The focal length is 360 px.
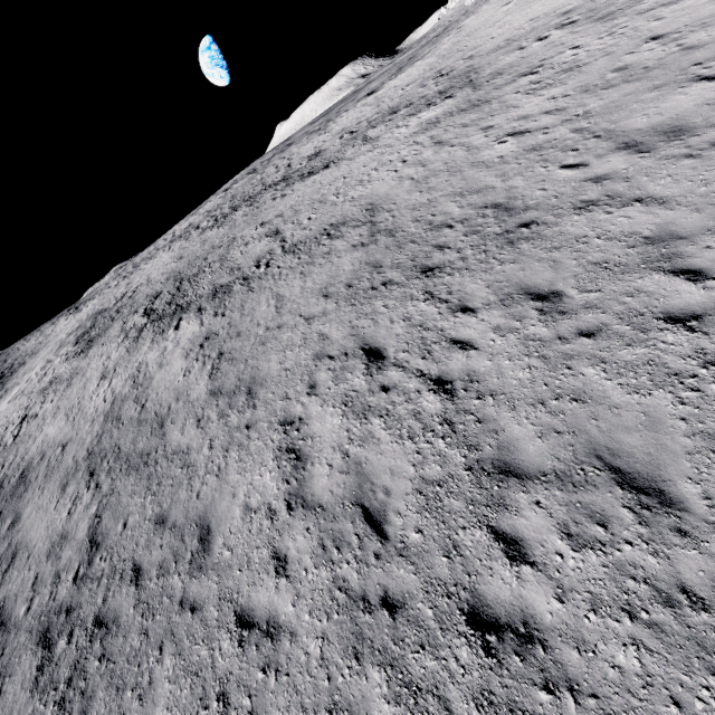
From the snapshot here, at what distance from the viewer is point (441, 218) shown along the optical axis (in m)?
11.9

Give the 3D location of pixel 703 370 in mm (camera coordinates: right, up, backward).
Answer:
(5274, -196, -5453)

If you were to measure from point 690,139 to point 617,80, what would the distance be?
4.83 m

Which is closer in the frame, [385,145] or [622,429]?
[622,429]

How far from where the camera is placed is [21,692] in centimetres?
758

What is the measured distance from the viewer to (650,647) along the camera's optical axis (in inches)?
157

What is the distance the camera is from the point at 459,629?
4887 millimetres

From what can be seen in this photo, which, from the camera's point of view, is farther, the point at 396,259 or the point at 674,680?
the point at 396,259

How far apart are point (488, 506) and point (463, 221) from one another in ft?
28.3

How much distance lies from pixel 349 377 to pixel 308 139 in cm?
4393

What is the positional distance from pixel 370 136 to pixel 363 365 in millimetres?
20555

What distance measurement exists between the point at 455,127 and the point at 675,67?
25.7 feet

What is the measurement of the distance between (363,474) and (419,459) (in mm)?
1187

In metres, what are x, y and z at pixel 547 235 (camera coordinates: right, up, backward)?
(4.74, 3.04, -8.90)

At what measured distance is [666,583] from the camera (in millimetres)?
4250

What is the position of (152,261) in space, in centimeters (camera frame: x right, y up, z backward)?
(-2505, 1167, -4369)

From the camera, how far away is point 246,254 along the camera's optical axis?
819 inches

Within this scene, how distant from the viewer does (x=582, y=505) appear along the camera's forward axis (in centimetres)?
511

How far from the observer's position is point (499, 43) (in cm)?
2038

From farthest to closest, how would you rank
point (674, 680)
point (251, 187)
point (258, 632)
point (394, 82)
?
point (251, 187) > point (394, 82) > point (258, 632) > point (674, 680)

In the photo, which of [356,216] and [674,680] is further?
[356,216]

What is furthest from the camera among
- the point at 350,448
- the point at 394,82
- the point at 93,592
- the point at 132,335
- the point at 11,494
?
the point at 394,82

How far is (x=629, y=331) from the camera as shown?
637cm
